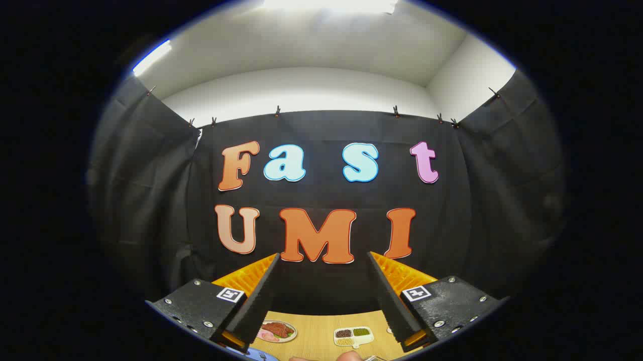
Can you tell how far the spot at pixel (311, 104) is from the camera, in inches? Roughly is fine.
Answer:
around 45 inches
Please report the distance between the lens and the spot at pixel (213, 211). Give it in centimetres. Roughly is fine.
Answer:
around 76 centimetres
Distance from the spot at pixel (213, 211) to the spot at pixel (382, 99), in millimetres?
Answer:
around 1611 millimetres
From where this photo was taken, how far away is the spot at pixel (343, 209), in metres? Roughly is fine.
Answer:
around 0.71 metres
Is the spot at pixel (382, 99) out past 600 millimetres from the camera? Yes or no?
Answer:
yes
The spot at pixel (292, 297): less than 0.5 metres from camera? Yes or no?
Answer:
no
